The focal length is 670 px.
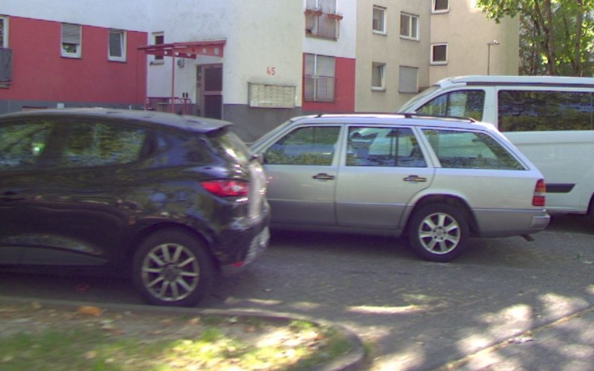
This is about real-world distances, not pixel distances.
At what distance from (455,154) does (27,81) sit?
15252 mm

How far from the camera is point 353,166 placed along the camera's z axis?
7135 millimetres

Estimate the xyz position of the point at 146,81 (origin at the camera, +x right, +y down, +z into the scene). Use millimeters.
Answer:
(-4529, -3019, 19773)

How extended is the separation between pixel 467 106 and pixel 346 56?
22583mm

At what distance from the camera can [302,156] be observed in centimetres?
851

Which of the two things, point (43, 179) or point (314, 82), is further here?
point (314, 82)

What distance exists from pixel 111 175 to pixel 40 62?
1659 centimetres

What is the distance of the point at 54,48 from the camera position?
20174 millimetres

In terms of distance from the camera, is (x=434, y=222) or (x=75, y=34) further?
(x=75, y=34)

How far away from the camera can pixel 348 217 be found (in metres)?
7.15

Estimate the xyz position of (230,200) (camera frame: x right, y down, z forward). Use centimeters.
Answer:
(-50, 11, 500)

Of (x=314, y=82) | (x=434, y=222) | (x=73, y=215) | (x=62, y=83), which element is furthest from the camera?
(x=314, y=82)

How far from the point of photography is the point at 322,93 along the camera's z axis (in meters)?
30.2

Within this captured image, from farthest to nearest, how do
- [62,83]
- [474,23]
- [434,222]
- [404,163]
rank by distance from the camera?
[474,23] > [62,83] > [404,163] > [434,222]

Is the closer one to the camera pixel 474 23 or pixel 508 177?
pixel 508 177

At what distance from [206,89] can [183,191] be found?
1664 centimetres

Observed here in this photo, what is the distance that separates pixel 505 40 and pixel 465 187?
3009cm

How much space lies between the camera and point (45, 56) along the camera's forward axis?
20.0m

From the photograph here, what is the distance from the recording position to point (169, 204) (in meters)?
4.92

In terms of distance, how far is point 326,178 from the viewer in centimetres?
711

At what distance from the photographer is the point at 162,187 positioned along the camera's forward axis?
5010 mm

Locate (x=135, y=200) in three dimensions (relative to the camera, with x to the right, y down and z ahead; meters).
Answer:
(-1.19, 0.10, 4.92)

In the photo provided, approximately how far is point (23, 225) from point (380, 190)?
3551mm
